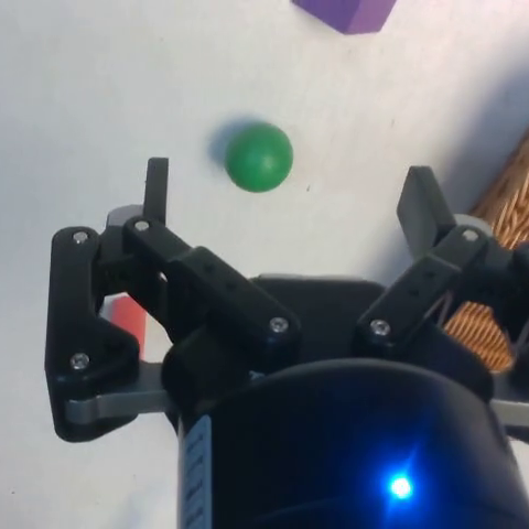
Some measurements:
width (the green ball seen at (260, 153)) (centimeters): 4.2
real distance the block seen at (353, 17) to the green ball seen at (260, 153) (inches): 3.6
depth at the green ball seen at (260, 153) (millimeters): 412
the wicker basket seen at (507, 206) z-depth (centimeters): 40.5
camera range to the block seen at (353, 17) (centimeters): 36.7
